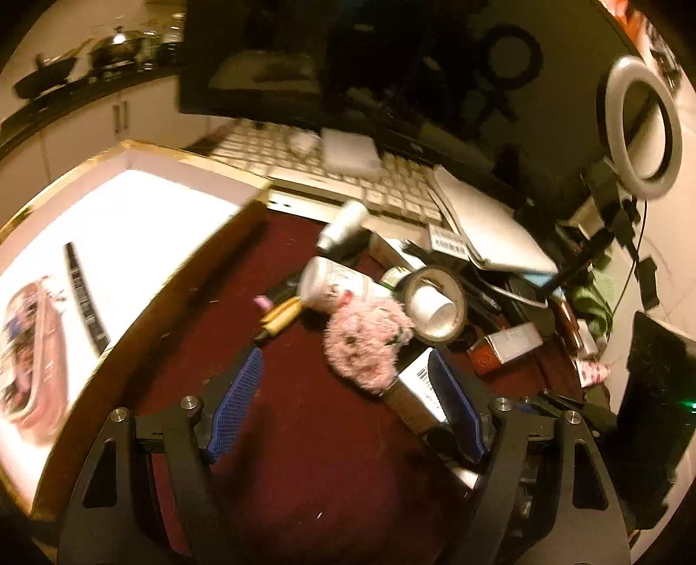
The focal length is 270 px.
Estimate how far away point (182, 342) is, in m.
0.150
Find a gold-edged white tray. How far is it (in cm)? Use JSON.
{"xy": [144, 150], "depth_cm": 22.0}
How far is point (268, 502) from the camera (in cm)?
10.6
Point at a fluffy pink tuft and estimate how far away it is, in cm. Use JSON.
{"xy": [363, 348], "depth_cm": 15.8}
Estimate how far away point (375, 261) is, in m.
0.257
